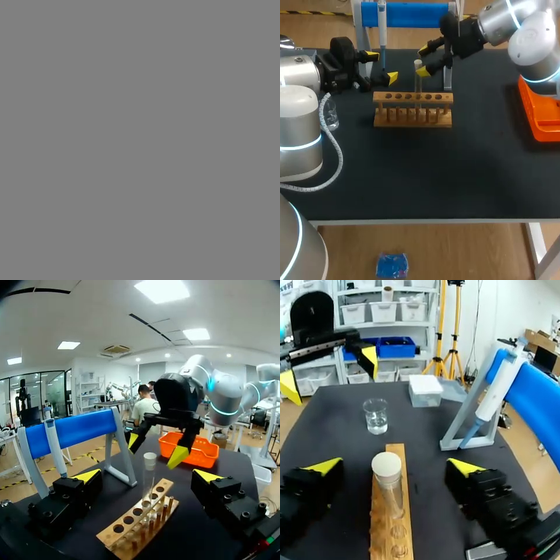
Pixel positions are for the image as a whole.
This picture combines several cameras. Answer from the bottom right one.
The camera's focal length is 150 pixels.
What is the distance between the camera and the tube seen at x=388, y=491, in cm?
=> The tube seen at x=388, y=491 sits about 11.8 cm away.
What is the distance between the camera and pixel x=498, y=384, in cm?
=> Pixel x=498, y=384 sits about 20.4 cm away.
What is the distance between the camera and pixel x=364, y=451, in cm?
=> Pixel x=364, y=451 sits about 37.2 cm away.
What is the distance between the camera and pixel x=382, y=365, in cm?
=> Pixel x=382, y=365 sits about 193.9 cm away.
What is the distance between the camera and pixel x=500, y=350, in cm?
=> Pixel x=500, y=350 sits about 23.7 cm away.
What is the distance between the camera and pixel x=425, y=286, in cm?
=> Pixel x=425, y=286 sits about 121.2 cm away.
